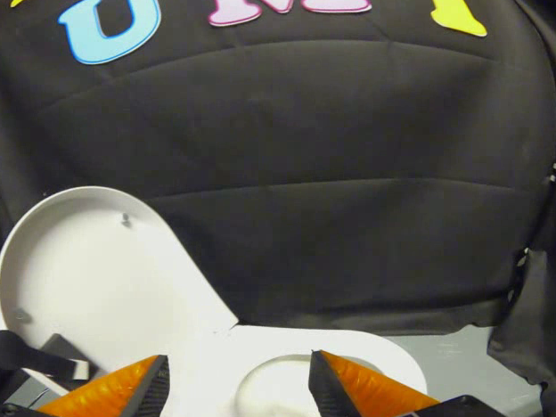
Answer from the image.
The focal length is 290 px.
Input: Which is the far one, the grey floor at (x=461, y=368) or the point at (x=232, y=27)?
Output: the grey floor at (x=461, y=368)
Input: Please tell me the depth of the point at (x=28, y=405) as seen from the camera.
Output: 56.1 cm
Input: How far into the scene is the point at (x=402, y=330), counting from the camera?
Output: 87.4 cm
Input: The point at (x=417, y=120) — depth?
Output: 61.6 cm
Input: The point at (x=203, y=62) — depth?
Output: 58.9 cm
